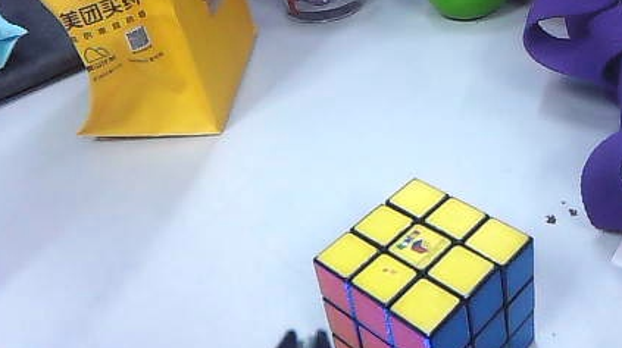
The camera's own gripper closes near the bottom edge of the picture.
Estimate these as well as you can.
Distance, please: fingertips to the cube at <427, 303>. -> Approximately 13.3 cm
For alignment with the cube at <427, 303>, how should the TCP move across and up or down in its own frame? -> 2.7 cm right, 9.5 cm down
